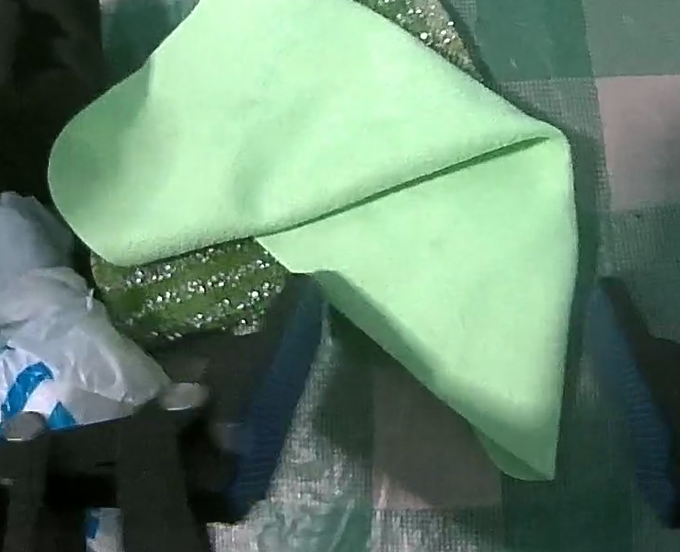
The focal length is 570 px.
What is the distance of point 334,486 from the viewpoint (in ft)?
0.437

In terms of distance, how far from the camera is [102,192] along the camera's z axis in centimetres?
13.1

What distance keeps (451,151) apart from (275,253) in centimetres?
4.6

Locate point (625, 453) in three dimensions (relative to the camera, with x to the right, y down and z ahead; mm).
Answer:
(63, 45, 117)

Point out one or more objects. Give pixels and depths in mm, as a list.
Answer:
- folded light-green cloth (337, 139): 124 mm

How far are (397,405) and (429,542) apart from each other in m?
0.035

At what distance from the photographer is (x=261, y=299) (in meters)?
0.135

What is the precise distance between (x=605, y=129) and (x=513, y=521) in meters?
0.098

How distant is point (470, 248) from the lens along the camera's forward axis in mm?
118

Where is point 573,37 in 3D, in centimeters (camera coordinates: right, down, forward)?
(6.0, -6.1, 12.9)

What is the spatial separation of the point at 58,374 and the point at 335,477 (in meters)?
0.067

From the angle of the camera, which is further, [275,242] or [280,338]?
[275,242]

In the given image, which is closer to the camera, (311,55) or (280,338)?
(280,338)

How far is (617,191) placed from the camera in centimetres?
12.4

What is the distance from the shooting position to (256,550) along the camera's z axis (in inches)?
5.31

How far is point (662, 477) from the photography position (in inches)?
2.68

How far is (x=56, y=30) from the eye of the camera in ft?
0.418
